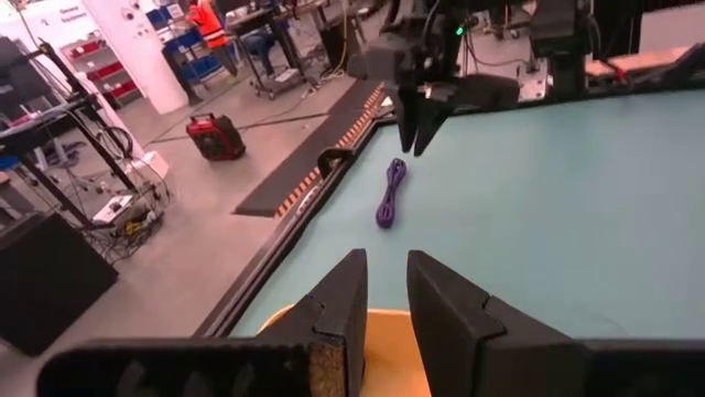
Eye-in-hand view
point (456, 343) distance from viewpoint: 7 cm
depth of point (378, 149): 71 cm
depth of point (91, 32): 444 cm
